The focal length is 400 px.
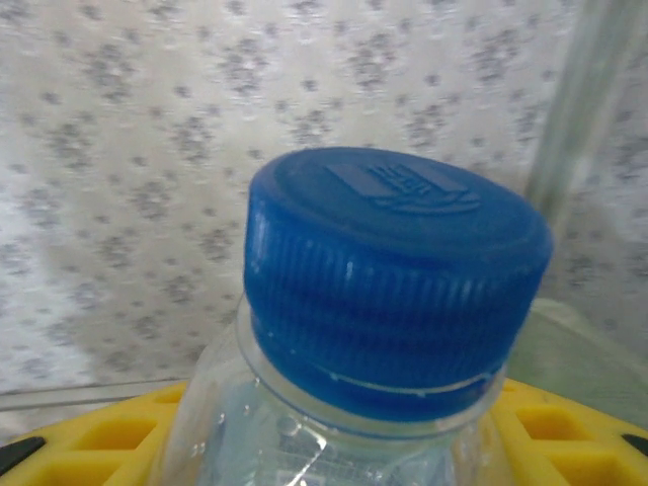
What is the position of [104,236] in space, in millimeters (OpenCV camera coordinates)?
(-247, -8, 439)

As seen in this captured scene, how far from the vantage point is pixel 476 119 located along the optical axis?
400 millimetres

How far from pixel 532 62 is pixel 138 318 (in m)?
0.539

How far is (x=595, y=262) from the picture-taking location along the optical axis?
395mm

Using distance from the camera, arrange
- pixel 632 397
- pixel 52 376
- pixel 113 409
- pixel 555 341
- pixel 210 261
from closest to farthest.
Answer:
pixel 113 409, pixel 632 397, pixel 555 341, pixel 210 261, pixel 52 376

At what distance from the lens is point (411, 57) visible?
0.358 metres

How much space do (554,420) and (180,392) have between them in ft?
0.234

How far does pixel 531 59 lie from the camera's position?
0.368 meters

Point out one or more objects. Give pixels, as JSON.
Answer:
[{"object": "blue-cap bottle", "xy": [395, 273]}]

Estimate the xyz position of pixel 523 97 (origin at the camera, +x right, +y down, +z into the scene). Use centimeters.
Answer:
(19.7, -14.5, 39.0)

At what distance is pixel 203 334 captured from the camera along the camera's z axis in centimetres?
54.7

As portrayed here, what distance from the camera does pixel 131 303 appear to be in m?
0.502

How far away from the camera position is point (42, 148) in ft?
1.229

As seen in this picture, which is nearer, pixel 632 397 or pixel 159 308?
pixel 632 397

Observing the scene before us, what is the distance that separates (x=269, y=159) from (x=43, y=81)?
20.7cm

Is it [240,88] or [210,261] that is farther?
[210,261]

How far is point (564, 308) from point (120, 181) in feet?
1.375

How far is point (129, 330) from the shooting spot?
53.0 centimetres
